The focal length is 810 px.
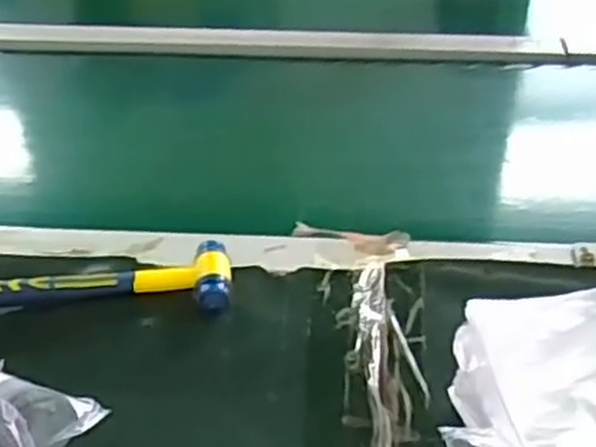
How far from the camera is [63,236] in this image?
0.649 metres

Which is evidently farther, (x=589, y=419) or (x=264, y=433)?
(x=264, y=433)

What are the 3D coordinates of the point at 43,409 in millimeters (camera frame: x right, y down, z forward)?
(-146, 107, 465)

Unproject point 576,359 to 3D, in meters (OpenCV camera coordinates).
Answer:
(0.160, 0.078, 0.462)

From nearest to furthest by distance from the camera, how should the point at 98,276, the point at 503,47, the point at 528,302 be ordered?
the point at 528,302 → the point at 98,276 → the point at 503,47

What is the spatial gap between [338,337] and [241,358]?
0.069m

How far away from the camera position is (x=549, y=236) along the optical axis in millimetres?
1436

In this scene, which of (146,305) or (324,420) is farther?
(146,305)

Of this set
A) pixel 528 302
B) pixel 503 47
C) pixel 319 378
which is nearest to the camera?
pixel 528 302

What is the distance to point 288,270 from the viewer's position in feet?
2.000

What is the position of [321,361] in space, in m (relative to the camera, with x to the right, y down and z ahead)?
(0.016, 0.093, 0.543)

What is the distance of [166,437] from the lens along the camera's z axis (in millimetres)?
500

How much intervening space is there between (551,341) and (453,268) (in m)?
0.123

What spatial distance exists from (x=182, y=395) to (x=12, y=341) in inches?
4.92

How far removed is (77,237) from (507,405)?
0.366m

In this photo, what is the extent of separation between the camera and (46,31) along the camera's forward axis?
1.713 m

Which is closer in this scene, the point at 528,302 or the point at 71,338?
the point at 528,302

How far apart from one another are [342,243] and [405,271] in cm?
6.3

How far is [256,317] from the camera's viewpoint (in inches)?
22.42

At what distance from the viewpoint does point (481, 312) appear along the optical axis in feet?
1.584

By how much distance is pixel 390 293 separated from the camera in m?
0.570

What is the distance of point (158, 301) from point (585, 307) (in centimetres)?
28.7

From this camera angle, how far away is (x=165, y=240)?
629 mm
